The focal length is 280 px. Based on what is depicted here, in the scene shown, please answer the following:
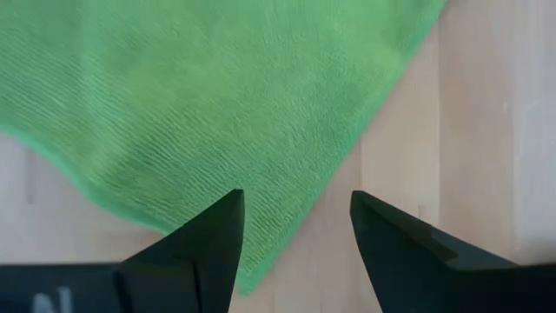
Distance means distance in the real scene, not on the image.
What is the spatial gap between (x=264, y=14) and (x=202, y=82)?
0.157 ft

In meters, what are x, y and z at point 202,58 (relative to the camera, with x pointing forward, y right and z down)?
(0.143, -0.038, -0.049)

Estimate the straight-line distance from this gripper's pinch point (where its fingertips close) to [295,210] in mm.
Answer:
40

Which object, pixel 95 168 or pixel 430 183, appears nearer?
pixel 95 168

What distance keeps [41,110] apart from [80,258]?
0.073 metres

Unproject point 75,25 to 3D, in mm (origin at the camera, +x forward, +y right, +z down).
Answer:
(136, -99, -63)

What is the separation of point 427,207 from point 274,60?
0.116 m

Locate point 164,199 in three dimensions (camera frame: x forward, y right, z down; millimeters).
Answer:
(139, -56, 21)

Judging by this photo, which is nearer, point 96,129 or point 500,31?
point 96,129

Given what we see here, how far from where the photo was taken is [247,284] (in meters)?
0.144

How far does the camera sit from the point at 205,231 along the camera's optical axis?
2.69 inches

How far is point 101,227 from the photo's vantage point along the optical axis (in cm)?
13.6

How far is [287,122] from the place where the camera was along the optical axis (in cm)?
14.7

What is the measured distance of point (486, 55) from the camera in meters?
0.161

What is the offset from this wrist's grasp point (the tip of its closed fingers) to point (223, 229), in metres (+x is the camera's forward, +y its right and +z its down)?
(-0.036, -0.025, 0.000)

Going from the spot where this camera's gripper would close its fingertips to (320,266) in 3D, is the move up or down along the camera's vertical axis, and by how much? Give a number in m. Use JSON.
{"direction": "down", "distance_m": 0.040}

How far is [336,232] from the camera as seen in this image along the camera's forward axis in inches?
5.90

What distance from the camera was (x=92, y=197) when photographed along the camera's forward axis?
0.135 metres

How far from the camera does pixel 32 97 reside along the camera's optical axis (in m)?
0.133

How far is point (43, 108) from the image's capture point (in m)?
0.134

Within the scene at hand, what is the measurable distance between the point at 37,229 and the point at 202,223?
0.374 ft

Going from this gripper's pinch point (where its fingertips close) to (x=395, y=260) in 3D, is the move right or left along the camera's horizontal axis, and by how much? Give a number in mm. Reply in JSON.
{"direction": "right", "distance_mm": 21}

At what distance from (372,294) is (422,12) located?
15.8 cm

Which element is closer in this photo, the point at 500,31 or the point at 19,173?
the point at 19,173

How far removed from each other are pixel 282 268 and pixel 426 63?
0.137 meters
